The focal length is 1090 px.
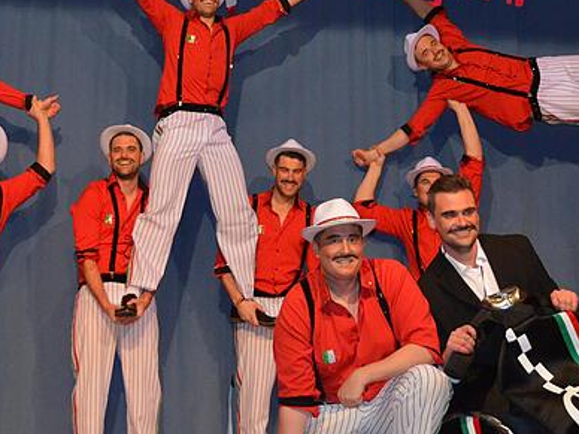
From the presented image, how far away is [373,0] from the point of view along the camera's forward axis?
6640mm

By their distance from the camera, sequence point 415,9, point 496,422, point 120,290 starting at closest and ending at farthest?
point 496,422 → point 120,290 → point 415,9

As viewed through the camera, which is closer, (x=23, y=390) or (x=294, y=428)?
(x=294, y=428)

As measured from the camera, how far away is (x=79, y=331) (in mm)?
5474

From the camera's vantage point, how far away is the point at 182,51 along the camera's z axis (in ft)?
19.3

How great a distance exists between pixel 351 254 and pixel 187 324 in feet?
8.16

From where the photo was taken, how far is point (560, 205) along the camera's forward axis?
6624mm

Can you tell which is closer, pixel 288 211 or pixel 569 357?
pixel 569 357

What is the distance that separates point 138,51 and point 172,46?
431 mm

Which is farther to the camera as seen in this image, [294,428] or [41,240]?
[41,240]

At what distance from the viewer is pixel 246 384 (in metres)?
5.61

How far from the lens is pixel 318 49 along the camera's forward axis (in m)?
6.51

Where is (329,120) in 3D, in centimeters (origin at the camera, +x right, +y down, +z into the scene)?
(23, -57, 641)

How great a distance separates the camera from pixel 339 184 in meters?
6.29

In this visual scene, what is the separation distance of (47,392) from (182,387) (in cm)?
72

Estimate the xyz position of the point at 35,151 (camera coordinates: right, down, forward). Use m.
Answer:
(-1.42, -0.37, 6.03)

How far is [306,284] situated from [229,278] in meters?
1.99

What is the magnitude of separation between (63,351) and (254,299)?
1.08 metres

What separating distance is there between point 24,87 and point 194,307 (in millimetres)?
1578

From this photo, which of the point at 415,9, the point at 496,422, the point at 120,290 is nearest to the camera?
the point at 496,422

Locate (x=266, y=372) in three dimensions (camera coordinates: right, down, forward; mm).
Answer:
(-119, 795, 5619)

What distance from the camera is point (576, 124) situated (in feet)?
21.5

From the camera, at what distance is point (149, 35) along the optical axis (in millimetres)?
6288
